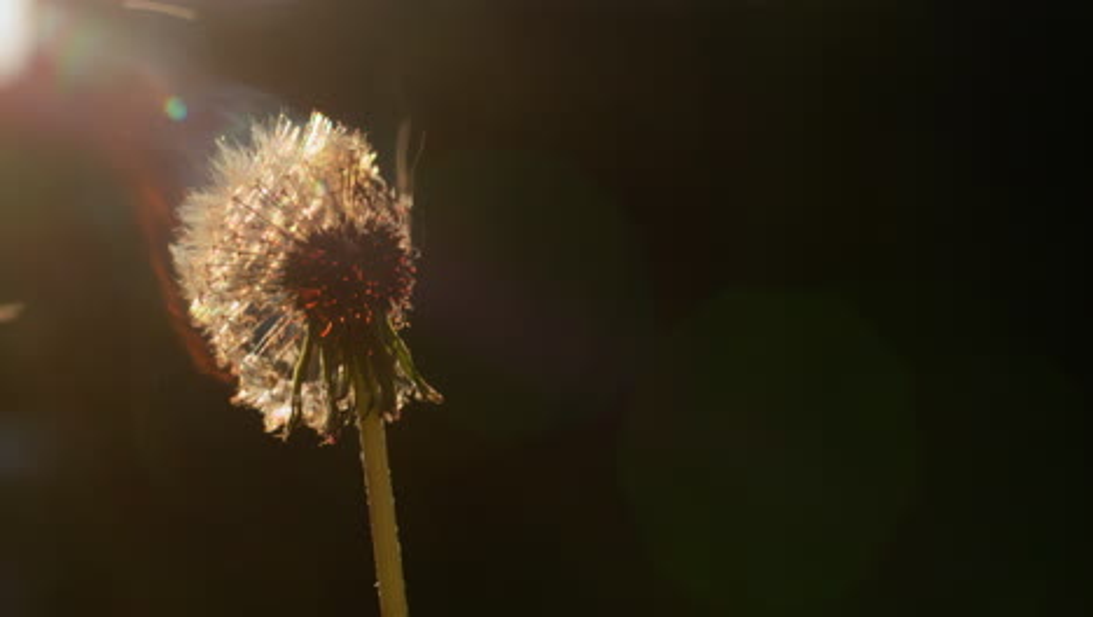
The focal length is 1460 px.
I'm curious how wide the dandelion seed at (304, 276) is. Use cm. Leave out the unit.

4.0

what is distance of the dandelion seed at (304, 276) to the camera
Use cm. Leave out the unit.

17.9

